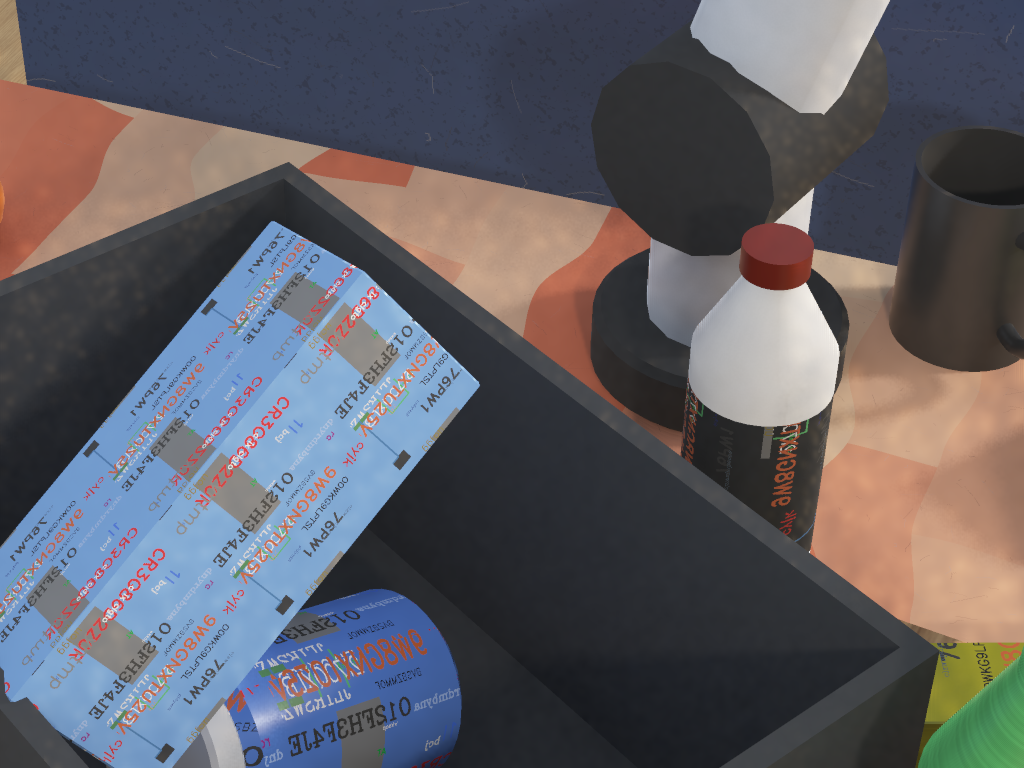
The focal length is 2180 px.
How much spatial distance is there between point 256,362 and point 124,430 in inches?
2.32

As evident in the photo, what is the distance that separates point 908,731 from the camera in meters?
0.754

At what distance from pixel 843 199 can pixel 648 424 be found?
0.327 metres

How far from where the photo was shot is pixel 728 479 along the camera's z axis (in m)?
0.947

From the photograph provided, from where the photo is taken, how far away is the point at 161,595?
0.727 metres

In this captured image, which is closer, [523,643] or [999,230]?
[523,643]

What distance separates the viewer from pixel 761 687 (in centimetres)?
81.4

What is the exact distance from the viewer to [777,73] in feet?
3.176

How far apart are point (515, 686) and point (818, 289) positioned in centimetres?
29.8

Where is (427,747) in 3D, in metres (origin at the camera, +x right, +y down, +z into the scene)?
(-0.033, 0.144, 0.860)

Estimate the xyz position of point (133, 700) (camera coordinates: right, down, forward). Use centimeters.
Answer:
(-12.8, 10.7, 73.4)

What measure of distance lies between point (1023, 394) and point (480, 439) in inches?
13.67

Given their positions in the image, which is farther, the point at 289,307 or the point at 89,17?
the point at 89,17

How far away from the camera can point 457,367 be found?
765 millimetres

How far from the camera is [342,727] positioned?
823 mm

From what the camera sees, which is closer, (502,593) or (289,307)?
(289,307)

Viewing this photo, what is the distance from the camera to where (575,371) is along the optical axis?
1122mm

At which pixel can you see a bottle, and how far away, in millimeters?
(764, 384), 912 millimeters
